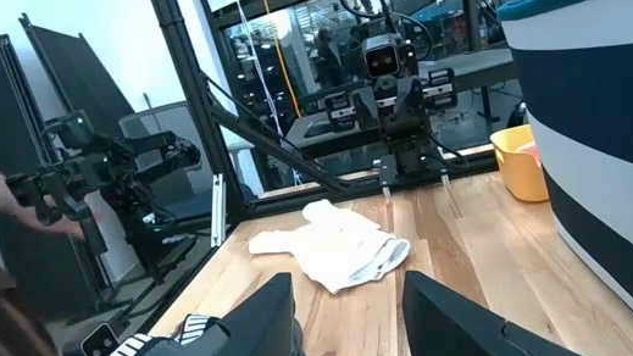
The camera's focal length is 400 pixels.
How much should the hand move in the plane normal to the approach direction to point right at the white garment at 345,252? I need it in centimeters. 2.6 right, then 16.6 down
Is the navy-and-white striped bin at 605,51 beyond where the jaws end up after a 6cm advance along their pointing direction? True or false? true
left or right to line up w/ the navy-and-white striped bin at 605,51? right
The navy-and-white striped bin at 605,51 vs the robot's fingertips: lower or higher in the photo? higher
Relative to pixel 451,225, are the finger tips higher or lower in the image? lower
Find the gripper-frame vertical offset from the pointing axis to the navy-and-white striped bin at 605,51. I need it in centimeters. 6.5 up
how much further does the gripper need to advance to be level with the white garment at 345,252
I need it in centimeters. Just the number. 37.0
